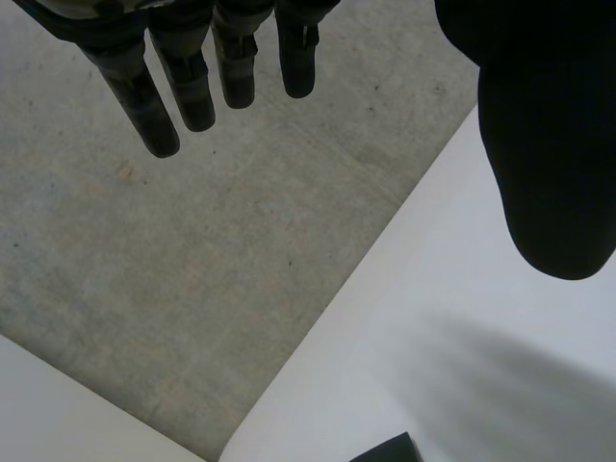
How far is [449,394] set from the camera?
0.287 metres

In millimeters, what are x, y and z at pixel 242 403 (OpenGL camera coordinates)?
(-118, -299, -662)

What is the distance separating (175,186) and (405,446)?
0.516 m

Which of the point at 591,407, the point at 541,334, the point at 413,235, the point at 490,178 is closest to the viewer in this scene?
the point at 591,407

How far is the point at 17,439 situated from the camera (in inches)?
17.87

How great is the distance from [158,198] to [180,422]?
0.384 m

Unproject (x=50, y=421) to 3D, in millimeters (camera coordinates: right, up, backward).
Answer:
(-348, -252, -505)

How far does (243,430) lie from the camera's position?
626mm

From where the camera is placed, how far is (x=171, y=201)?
2.057 ft

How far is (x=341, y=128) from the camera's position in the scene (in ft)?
2.199

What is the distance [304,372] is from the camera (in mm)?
561

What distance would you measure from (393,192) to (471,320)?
40.2 cm

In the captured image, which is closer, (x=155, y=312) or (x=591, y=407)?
(x=591, y=407)

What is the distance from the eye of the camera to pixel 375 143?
2.239ft

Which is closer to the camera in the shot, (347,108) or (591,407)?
(591,407)

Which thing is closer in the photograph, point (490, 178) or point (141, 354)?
point (490, 178)

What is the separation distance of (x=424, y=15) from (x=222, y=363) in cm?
72.3

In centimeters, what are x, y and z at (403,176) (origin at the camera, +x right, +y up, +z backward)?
(17.4, 10.6, -69.4)

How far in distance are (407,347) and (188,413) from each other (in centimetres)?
45.6

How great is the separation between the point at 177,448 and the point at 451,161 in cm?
65.3

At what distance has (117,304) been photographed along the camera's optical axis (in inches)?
24.43

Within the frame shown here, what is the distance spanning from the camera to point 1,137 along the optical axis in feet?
1.904

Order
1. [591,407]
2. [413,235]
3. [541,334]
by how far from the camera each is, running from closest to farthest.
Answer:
[591,407] < [541,334] < [413,235]
